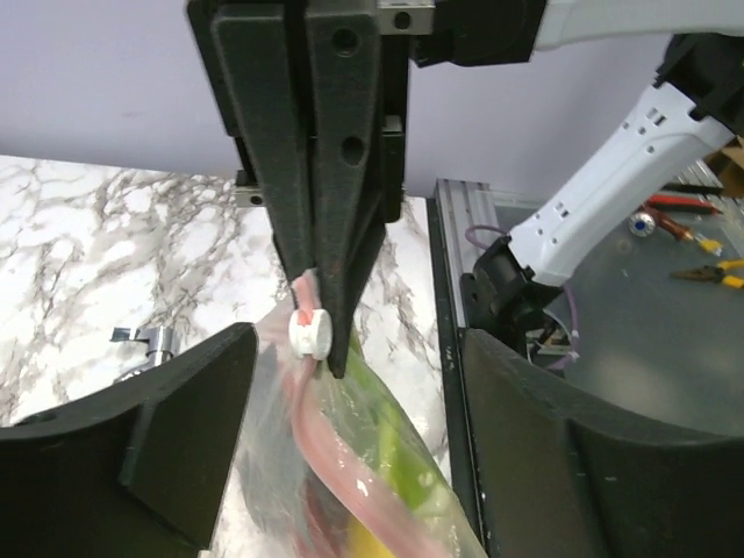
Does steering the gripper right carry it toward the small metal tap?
No
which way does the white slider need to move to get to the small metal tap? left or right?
Left
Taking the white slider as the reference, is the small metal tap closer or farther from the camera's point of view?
Farther
